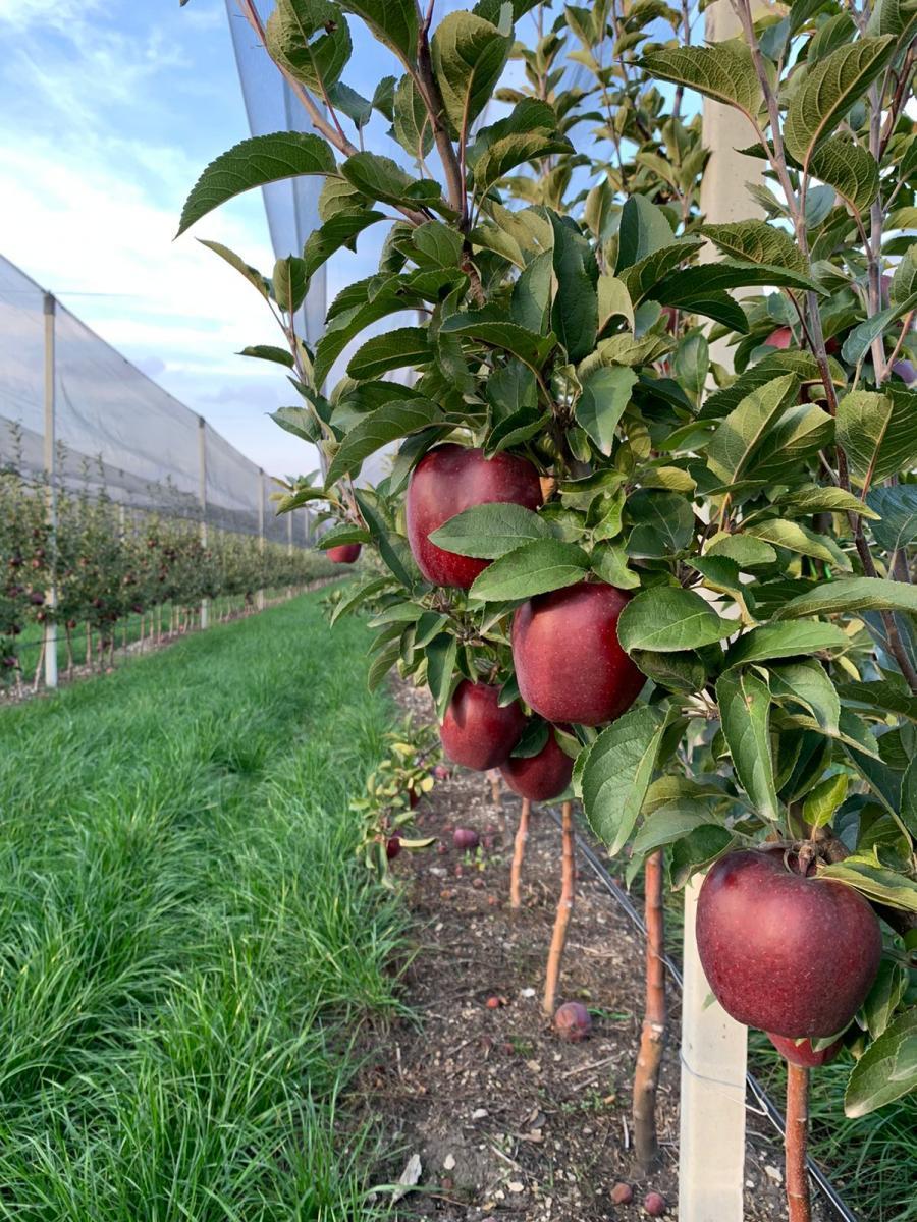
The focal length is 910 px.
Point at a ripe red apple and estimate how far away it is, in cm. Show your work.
Pixel: (785, 943)
Opposite edges: (711, 868), (854, 1012)
Apparent span = √((854 - 711)² + (1012 - 868)²) = 203 px
Actual span ≈ 8.3 cm
Distance from the camera = focal length · actual span / apparent span = 910 · 8.3 / 203 = 37.2 cm
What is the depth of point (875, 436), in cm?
35.6
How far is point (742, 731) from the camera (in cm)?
34.6
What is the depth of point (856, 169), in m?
0.388
